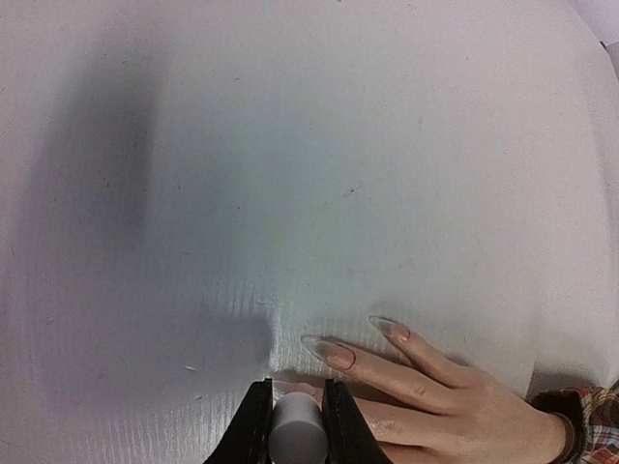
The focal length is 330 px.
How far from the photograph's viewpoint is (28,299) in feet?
0.314

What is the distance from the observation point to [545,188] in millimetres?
229

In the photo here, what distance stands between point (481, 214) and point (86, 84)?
0.225 metres

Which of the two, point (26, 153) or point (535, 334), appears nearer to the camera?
point (26, 153)

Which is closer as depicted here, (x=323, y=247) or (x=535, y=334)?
(x=323, y=247)

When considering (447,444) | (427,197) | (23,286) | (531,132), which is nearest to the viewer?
(23,286)

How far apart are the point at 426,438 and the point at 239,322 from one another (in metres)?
0.103

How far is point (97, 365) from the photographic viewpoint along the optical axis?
0.340ft

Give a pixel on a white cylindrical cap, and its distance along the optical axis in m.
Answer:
[294, 435], 0.064 m

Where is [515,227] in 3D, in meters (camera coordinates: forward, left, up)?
(0.203, -0.154, -0.001)

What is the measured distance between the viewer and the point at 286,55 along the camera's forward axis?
0.482ft

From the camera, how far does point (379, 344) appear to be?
0.148 m

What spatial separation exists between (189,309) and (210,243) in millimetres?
28

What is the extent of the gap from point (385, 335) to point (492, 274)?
0.310ft

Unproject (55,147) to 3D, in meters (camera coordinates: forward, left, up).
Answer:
(0.105, 0.099, 0.032)

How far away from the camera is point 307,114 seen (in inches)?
5.81

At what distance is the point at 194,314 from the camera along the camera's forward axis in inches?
4.77

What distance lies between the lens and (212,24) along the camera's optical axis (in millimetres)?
134
